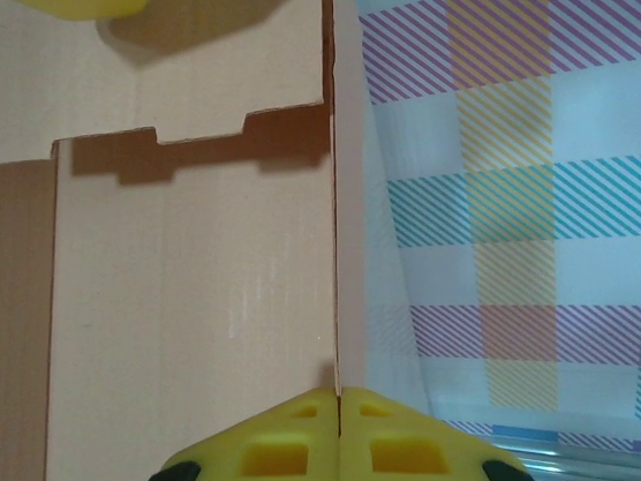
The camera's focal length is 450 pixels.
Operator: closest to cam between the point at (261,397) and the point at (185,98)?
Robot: the point at (185,98)
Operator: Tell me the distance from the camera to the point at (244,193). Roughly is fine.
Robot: 139 millimetres
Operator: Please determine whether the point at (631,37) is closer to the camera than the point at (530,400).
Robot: yes
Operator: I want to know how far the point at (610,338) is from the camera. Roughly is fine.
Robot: 520 millimetres
